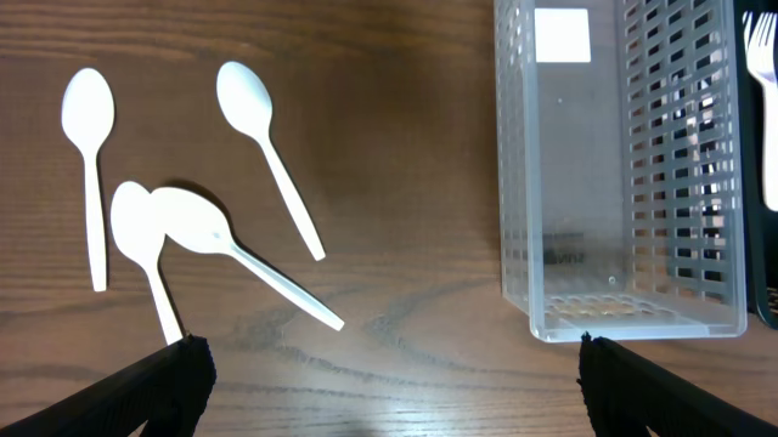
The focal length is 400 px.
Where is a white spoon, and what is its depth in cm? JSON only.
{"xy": [88, 102], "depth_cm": 29.5}
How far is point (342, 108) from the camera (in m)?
0.308
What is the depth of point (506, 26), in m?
0.288
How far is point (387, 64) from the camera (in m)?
0.312
